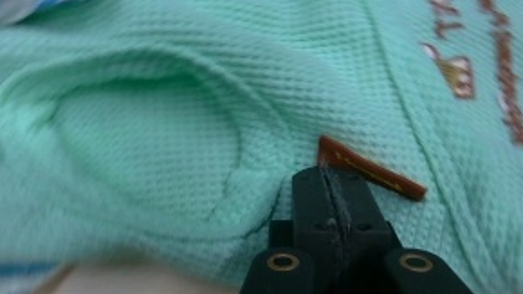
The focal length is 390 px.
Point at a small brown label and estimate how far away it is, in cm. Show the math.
Pixel: (336, 156)
Edges: (320, 149), (420, 199)
Size in the image = √((420 − 320)² + (199 − 149)²) = 112 px
Real size ≈ 2.9 cm
Depth = focal length × real size ÷ size in the image = 390 × 2.9 ÷ 112 = 10.1 cm
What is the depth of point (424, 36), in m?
0.13
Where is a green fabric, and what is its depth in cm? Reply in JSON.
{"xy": [119, 121], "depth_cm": 10.3}
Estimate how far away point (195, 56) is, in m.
0.10
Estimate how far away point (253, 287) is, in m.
0.06
